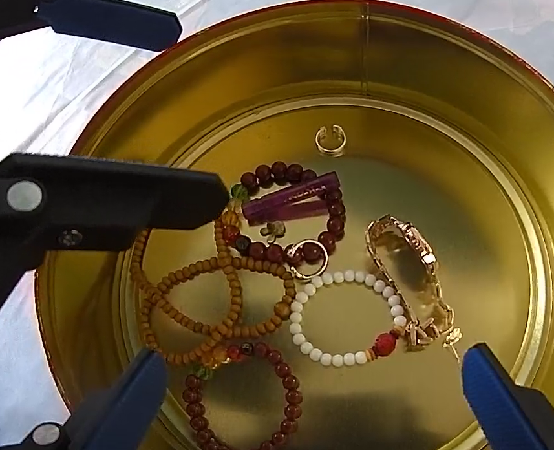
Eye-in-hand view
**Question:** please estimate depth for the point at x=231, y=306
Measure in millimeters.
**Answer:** around 212 millimeters

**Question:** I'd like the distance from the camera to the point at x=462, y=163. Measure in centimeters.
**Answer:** around 23.3 centimeters

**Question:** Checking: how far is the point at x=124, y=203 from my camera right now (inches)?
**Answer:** around 3.2 inches

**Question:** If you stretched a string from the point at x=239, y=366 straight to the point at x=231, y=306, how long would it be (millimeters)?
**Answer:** around 33 millimeters

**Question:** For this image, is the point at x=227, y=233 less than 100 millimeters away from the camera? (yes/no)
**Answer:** no

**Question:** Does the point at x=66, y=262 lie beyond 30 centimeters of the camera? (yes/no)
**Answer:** no

